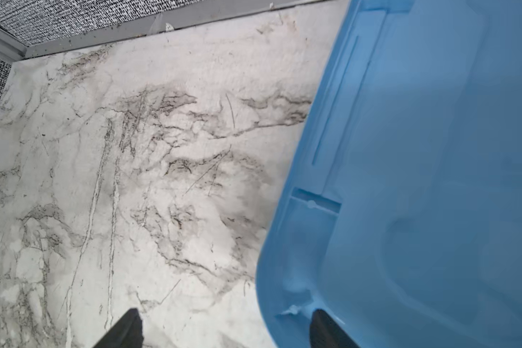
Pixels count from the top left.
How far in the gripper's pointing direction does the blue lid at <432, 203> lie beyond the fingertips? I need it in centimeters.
2.6 cm

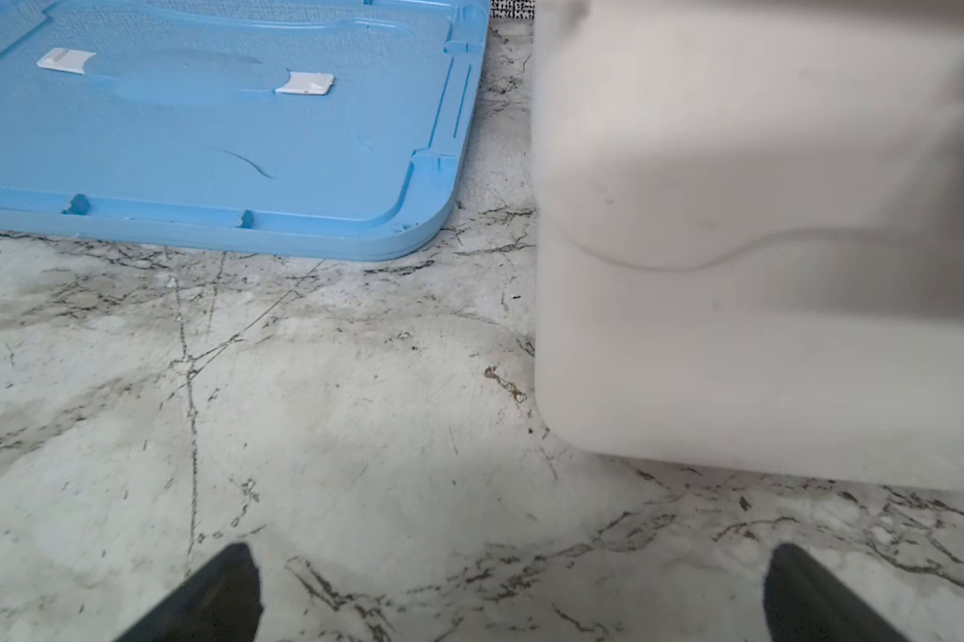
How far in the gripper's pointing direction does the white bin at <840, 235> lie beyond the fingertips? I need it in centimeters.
1.6 cm

